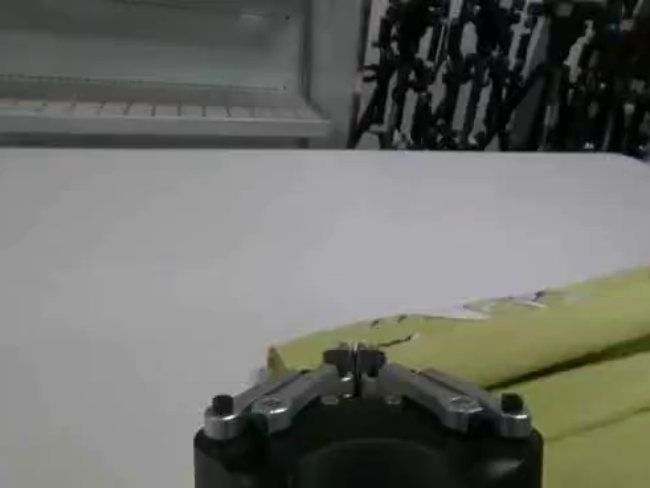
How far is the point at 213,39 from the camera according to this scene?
1.255 metres

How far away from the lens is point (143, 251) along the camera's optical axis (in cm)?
35.7

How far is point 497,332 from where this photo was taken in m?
0.276

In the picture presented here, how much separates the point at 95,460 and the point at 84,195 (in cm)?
31.7

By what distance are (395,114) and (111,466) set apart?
45.14 inches

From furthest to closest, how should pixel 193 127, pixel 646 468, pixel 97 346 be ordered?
pixel 193 127 → pixel 97 346 → pixel 646 468

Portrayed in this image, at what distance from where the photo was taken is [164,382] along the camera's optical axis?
237 millimetres

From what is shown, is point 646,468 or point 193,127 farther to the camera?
point 193,127

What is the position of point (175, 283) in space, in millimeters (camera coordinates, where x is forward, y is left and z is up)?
(322, 110, -29)

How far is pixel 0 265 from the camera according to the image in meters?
0.318

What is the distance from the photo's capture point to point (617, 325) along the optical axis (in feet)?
0.978

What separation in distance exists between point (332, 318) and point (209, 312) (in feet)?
0.275

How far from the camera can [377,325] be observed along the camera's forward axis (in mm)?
280

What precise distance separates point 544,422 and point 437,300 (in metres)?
0.118

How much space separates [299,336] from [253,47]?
1212 millimetres

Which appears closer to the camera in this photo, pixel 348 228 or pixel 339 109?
pixel 348 228

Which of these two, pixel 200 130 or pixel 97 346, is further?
pixel 200 130

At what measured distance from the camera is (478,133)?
1504 millimetres

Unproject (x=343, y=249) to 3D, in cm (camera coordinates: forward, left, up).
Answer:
(39.0, -1.7, -0.6)

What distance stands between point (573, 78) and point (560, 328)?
1.491m

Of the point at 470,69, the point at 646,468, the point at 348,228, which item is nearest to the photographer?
the point at 646,468

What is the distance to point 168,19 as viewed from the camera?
3.939ft

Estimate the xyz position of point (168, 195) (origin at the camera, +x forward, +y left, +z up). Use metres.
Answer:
(0.459, 0.164, 0.050)
